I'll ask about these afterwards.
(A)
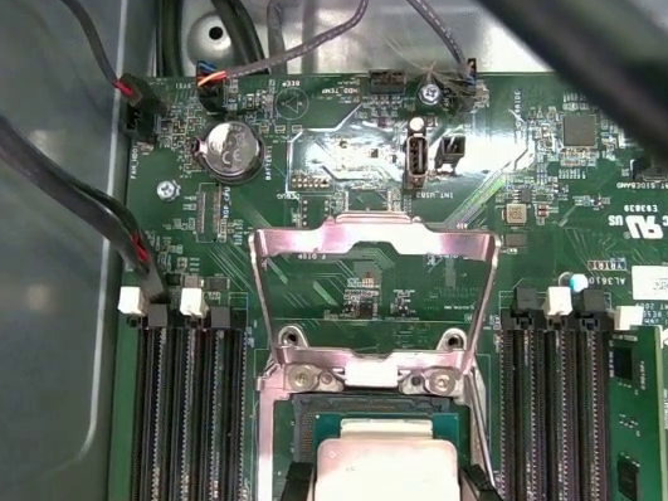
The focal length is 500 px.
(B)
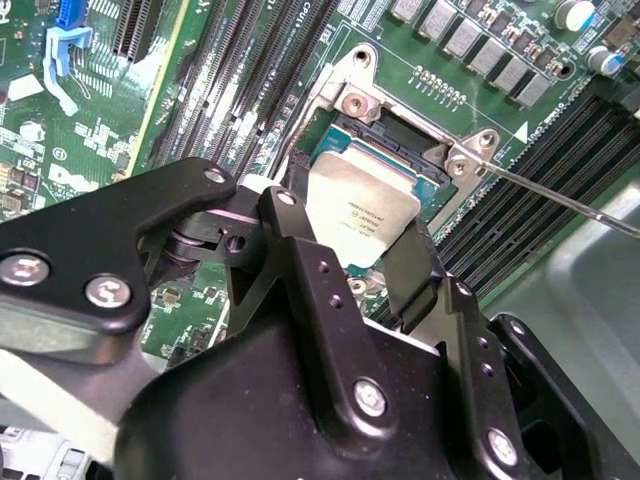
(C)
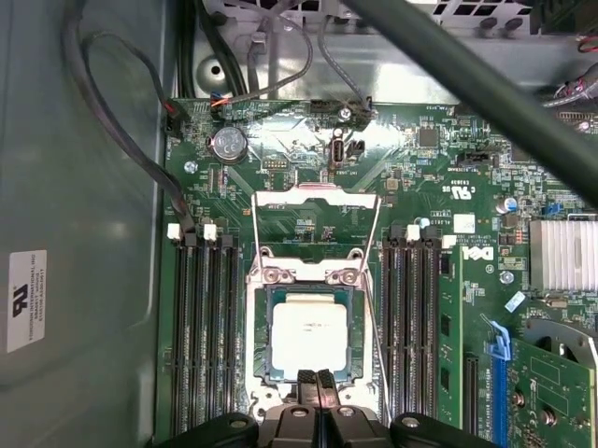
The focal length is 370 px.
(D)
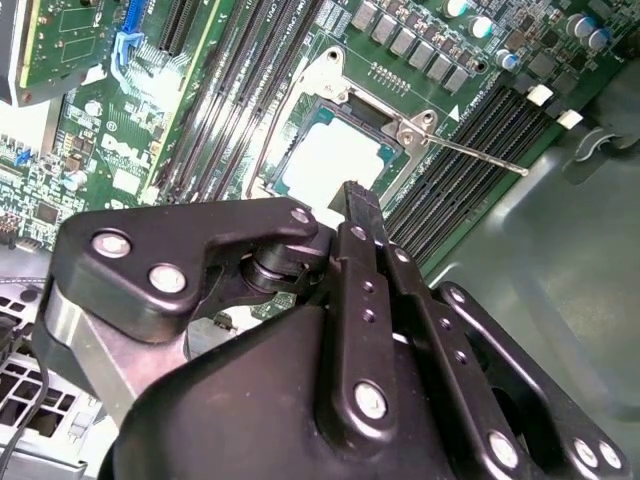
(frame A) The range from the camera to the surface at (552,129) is 7 in.
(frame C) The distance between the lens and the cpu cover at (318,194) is 7 in.
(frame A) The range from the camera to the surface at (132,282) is 7 in.
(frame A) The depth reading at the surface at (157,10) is 8 in.
